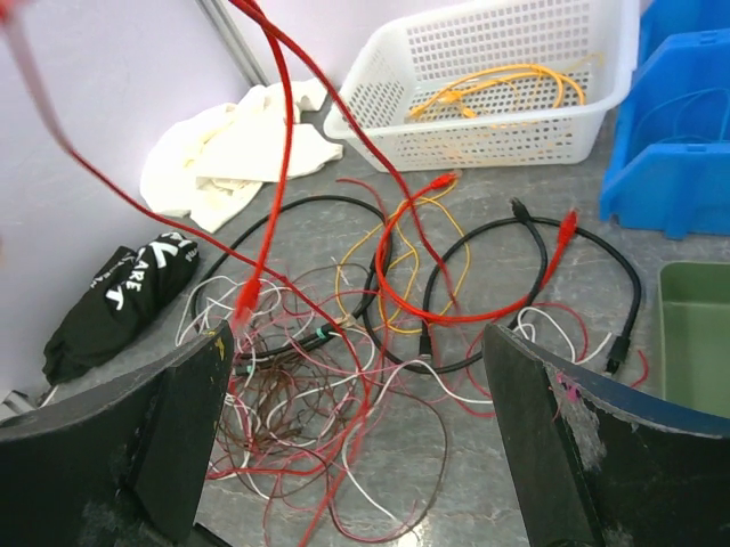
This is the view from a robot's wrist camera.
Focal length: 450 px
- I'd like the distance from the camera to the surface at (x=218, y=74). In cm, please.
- Close to 88.5 cm.
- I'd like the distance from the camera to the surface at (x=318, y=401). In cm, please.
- Close to 46.5 cm.
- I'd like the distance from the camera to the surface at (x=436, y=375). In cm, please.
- Close to 43.1 cm.
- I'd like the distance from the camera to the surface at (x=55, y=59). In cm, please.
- Close to 65.3 cm.
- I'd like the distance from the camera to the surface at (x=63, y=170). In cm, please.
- Close to 68.7 cm.
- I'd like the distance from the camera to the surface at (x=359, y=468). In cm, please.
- Close to 41.2 cm.
